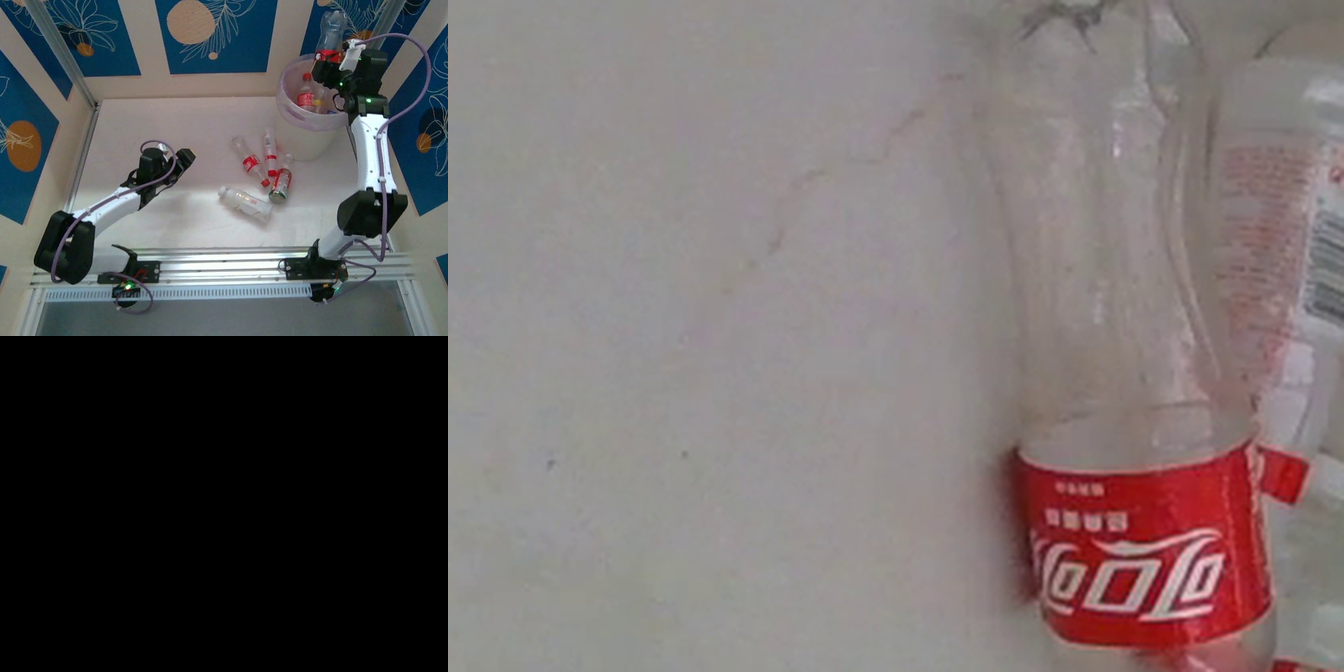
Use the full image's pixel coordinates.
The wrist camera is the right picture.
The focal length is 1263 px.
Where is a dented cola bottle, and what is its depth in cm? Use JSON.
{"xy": [1127, 539], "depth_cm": 30.6}
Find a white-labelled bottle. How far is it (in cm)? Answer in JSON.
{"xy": [1295, 232], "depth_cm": 39.7}
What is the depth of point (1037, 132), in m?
0.310
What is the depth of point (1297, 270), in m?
0.393
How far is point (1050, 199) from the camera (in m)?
0.312
